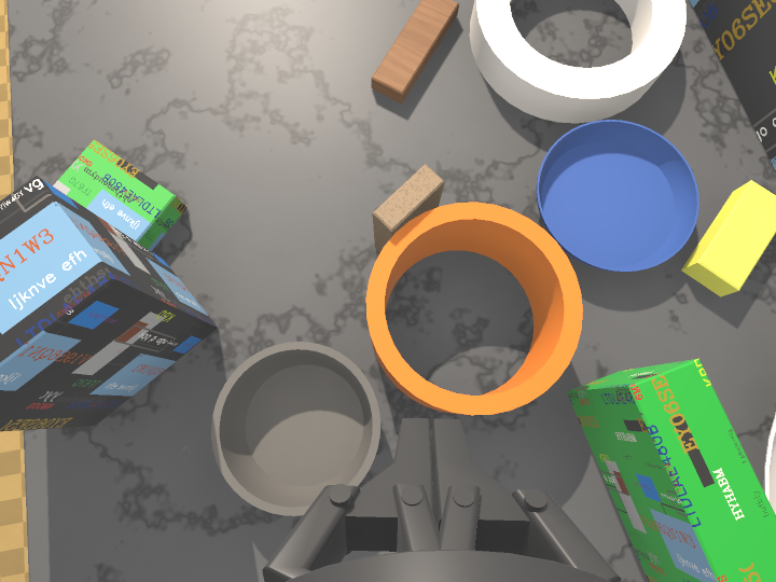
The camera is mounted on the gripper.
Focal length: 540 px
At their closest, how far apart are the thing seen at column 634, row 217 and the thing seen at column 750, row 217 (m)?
0.010
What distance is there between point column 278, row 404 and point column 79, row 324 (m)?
0.107
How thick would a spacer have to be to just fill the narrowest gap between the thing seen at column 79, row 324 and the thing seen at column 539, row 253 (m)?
0.077
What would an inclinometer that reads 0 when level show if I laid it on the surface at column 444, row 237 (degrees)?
90
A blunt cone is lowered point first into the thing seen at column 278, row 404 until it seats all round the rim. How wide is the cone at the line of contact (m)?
0.067
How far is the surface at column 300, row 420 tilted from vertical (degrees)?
90
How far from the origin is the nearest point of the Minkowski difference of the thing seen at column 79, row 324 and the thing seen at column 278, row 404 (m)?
0.029
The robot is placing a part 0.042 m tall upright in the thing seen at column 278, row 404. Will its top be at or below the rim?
No.
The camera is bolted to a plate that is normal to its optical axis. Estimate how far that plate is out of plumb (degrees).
78
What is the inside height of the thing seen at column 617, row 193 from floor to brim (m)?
0.012
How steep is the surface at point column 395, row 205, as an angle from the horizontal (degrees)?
0
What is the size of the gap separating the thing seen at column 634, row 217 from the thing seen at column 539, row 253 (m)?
0.015
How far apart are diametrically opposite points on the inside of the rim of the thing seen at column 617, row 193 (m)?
0.080
